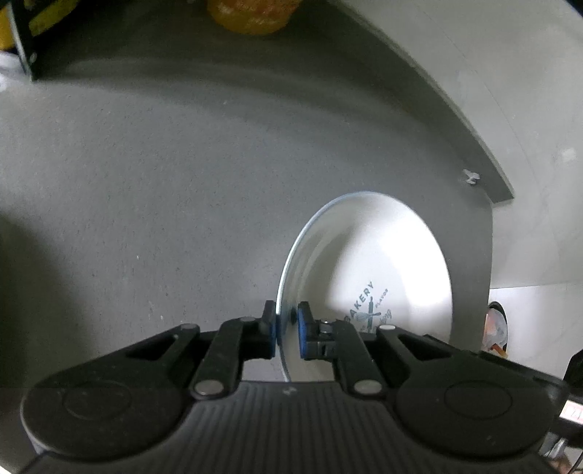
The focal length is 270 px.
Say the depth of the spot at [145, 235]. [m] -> Approximately 0.140 m.
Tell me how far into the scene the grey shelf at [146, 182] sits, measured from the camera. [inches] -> Approximately 5.6 in.
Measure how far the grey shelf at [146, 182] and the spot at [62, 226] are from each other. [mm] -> Approximately 59 mm.
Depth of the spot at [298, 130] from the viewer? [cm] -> Approximately 19.7 cm.
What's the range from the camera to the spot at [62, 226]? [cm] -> Approximately 11.6 cm.
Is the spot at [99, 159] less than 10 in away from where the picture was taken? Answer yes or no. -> Yes.
